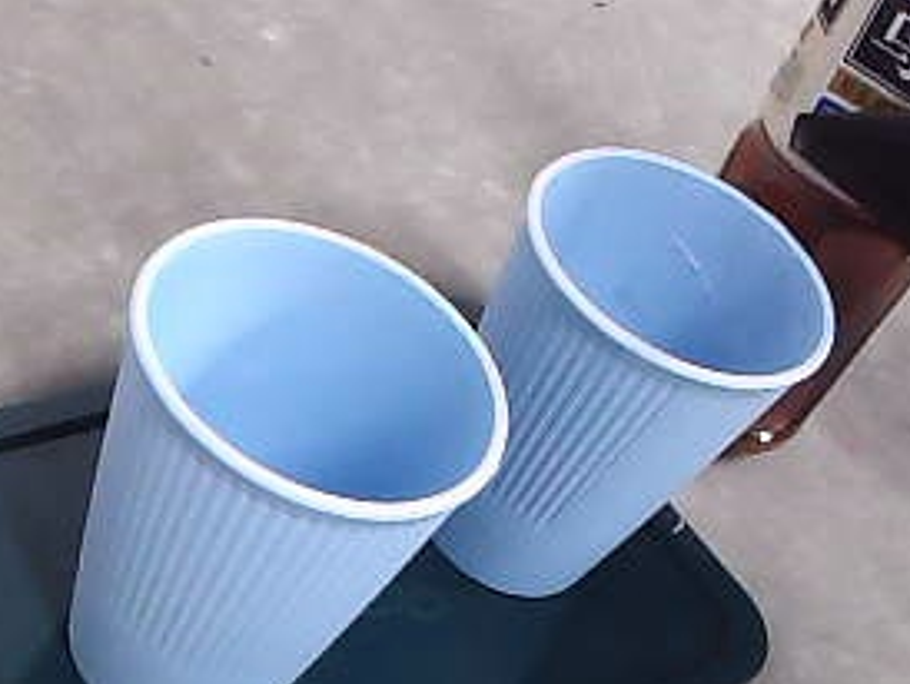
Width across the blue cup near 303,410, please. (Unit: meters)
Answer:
0.07 m
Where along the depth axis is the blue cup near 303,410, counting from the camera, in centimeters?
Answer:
36 cm
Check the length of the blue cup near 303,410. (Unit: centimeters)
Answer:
12 cm
